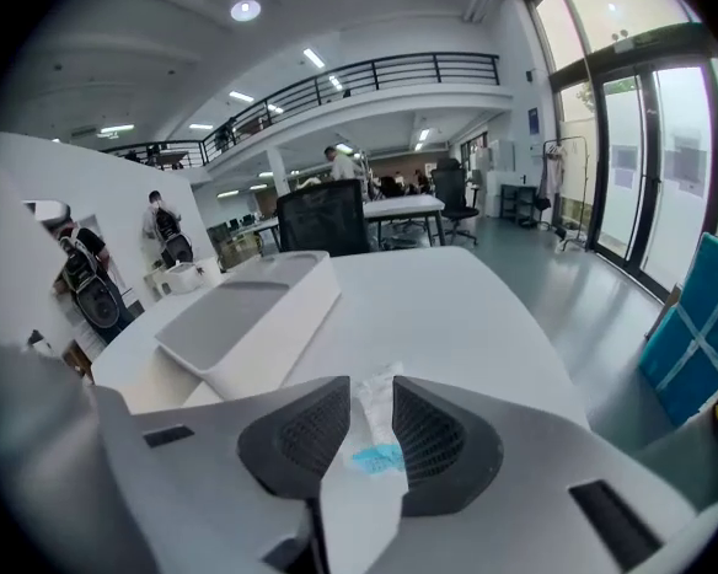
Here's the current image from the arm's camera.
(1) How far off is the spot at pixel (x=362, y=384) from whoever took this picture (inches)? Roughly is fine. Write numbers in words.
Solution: Seven inches
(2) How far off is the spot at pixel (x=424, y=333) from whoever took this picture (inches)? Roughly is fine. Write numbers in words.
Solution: Nine inches
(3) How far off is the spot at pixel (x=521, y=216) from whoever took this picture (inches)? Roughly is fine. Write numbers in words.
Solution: One hundred four inches
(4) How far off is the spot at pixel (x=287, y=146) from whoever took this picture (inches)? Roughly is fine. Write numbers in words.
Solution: One hundred fifty-six inches
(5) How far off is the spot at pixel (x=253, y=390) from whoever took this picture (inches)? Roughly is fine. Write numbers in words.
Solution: Seven inches
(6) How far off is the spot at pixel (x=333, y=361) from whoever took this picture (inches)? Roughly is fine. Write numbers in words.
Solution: Nine inches
